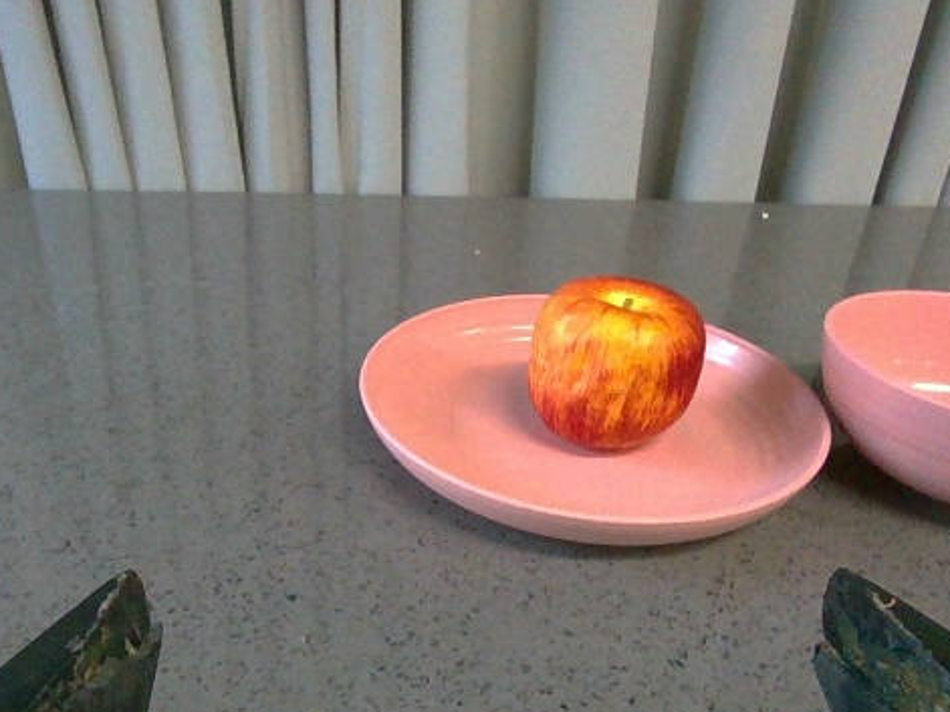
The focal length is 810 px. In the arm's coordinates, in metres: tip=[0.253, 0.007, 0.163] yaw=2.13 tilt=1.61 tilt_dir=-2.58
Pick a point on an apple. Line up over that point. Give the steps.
Apple: at (616, 364)
Where the gripper would land: below the picture
Offset right in the picture ≈ 0.074 m
Offset up in the picture ≈ 0.193 m
Picture right, in the arm's axes = (cos(yaw), sin(yaw)) = (cos(2.13), sin(2.13)) = (-0.531, 0.848)
Picture up, in the arm's axes = (-sin(yaw), cos(yaw)) = (-0.848, -0.531)
Move = offset right * picture right + offset up * picture up = 0.074 * (-0.531, 0.848) + 0.193 * (-0.848, -0.531) = (-0.203, -0.040) m
New position = tip + move = (0.253, 0.007) + (-0.203, -0.040) = (0.050, -0.033) m
Distance to move = sqrt((-0.203)^2 + (-0.040)^2) = 0.207 m
Lined up before moving (within 0.02 m)? 0.207 >= 0.02, so no
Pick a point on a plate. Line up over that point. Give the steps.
Plate: at (450, 404)
Where the gripper would land: below the picture
Offset right in the picture ≈ 0.018 m
Offset up in the picture ≈ 0.248 m
Picture right, in the arm's axes = (cos(yaw), sin(yaw)) = (cos(2.13), sin(2.13)) = (-0.531, 0.848)
Picture up, in the arm's axes = (-sin(yaw), cos(yaw)) = (-0.848, -0.531)
Move = offset right * picture right + offset up * picture up = 0.018 * (-0.531, 0.848) + 0.248 * (-0.848, -0.531) = (-0.220, -0.116) m
New position = tip + move = (0.253, 0.007) + (-0.220, -0.116) = (0.033, -0.109) m
Distance to move = sqrt((-0.220)^2 + (-0.116)^2) = 0.249 m
Lined up before moving (within 0.02 m)? 0.249 >= 0.02, so no
